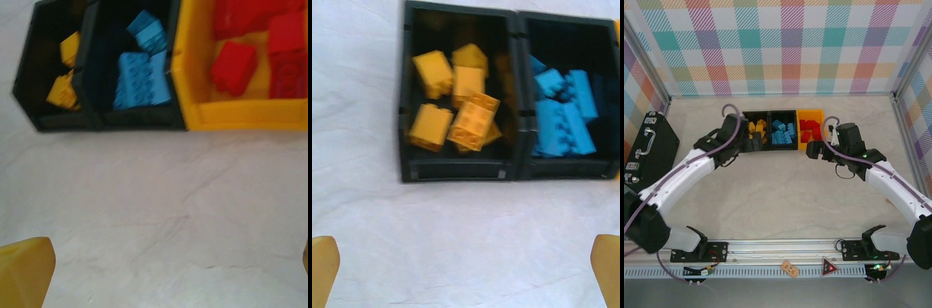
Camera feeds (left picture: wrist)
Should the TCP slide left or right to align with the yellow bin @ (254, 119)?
Right.
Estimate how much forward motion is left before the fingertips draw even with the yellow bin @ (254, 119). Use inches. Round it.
6 inches.
